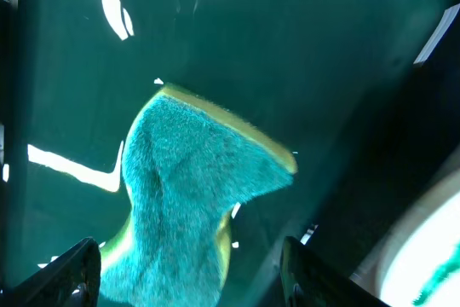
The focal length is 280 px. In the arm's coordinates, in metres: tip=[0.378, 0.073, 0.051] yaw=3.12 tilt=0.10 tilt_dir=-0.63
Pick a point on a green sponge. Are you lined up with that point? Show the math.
Green sponge: at (190, 188)
Going straight down, the gripper lands at: (194, 204)
Error right in the image: about -0.002 m
Error up in the image: about 0.009 m
Image right, in the arm's axes = (cos(yaw), sin(yaw)) = (cos(3.12), sin(3.12)) = (-1.000, 0.022)
Image up, in the arm's axes = (-sin(yaw), cos(yaw)) = (-0.022, -1.000)
Move = error right * image right + error up * image up = -0.002 * (-1.000, 0.022) + 0.009 * (-0.022, -1.000) = (0.002, -0.009) m
New position = tip + move = (0.378, 0.073) + (0.002, -0.009) = (0.380, 0.064) m
Length of the move = sqrt(0.002^2 + (-0.009)^2) = 0.009 m
Lined up (within 0.02 m)? 0.009 < 0.02, so yes
